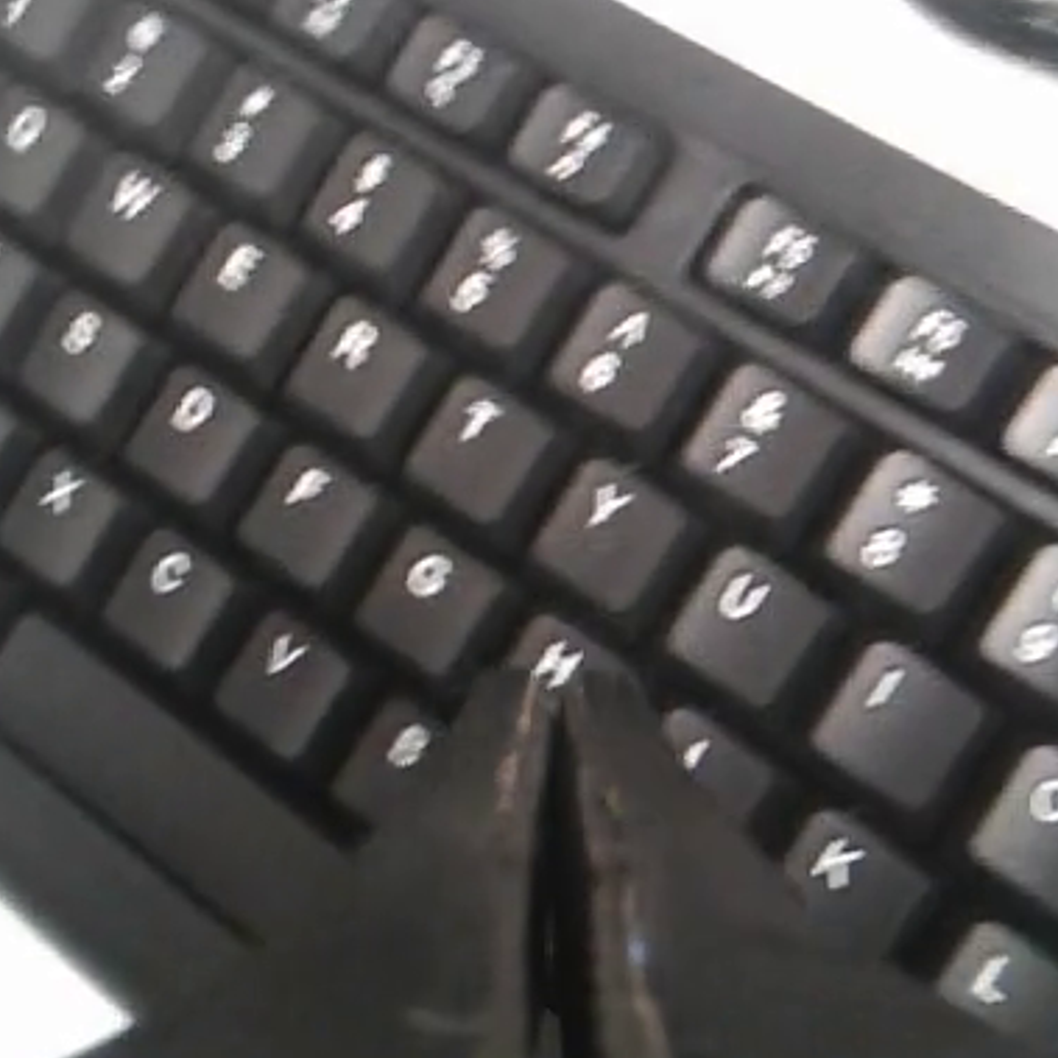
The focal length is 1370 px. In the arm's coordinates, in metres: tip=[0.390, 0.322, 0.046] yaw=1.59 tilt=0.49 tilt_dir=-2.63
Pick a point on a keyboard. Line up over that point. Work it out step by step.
Keyboard: pixel (238, 316)
Going straight down, the gripper lands at: (628, 774)
Error right in the image ≈ -0.051 m
Error up in the image ≈ 0.055 m
Image right, in the arm's axes = (cos(yaw), sin(yaw)) = (cos(1.59), sin(1.59)) = (-0.019, 1.000)
Image up, in the arm's axes = (-sin(yaw), cos(yaw)) = (-1.000, -0.019)
Move = error right × image right + error up × image up = -0.051 × (-0.019, 1.000) + 0.055 × (-1.000, -0.019) = (-0.054, -0.052) m
Goal = tip + move = (0.390, 0.322) + (-0.054, -0.052) = (0.336, 0.270) m
Length of the move = √((-0.054)² + (-0.052)²) = 0.075 m
Lined up already (within 0.02 m)? 0.075 ≥ 0.02, so no
